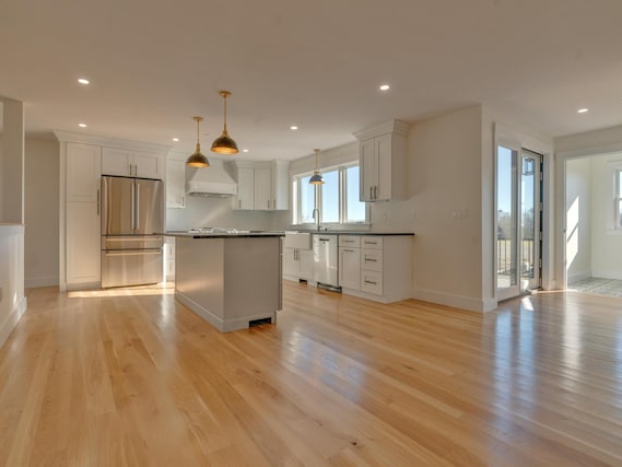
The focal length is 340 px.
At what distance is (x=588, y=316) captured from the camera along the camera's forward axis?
12.4ft

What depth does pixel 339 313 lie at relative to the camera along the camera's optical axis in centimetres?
379

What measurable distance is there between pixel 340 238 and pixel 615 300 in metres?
3.71

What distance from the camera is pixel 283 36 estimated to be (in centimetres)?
250

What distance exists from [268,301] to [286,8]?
248 centimetres

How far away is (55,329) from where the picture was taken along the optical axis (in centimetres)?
304

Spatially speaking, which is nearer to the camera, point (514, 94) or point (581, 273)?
point (514, 94)

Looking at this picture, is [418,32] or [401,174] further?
[401,174]

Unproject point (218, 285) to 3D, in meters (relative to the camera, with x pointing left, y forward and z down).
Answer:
(0.90, 3.20, 0.51)

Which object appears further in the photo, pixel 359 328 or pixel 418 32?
pixel 359 328

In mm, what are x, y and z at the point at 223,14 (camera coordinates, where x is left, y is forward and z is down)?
(592, 2231, -1471)

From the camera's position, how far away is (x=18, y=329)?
3014mm

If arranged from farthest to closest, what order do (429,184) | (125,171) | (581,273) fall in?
(581,273), (125,171), (429,184)

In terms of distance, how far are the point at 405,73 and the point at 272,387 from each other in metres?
2.89

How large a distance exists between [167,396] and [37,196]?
5.29 metres

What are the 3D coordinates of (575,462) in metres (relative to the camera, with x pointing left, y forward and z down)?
(-1.08, 1.43, 0.94)

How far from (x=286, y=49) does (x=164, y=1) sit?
949mm

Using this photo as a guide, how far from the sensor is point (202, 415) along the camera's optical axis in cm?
169

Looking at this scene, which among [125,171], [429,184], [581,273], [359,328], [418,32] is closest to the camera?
[418,32]

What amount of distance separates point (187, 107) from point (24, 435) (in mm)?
3436

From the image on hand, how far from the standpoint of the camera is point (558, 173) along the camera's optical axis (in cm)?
536

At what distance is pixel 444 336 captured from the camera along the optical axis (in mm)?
3048

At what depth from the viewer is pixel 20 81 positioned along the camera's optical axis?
3154 millimetres
